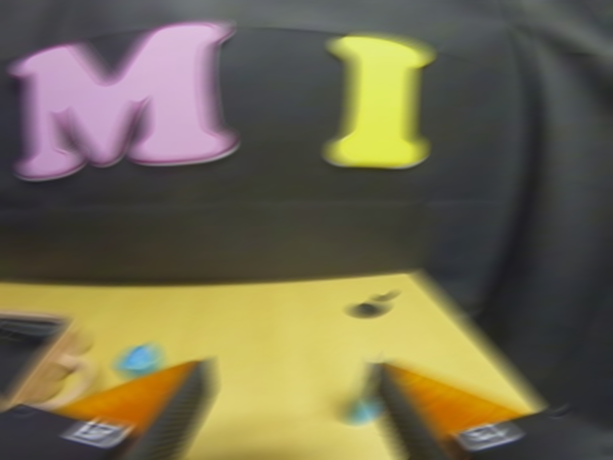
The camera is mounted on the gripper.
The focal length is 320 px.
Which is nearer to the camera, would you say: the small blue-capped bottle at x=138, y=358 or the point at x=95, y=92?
the small blue-capped bottle at x=138, y=358
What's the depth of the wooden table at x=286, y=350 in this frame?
41.3 cm
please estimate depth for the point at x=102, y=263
52.2 cm
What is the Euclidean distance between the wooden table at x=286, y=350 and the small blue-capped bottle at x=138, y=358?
23.4 cm
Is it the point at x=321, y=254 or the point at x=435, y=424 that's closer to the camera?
the point at x=435, y=424
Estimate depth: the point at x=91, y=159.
41.6 cm
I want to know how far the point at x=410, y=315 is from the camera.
50.3 cm
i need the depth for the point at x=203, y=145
45.3 cm
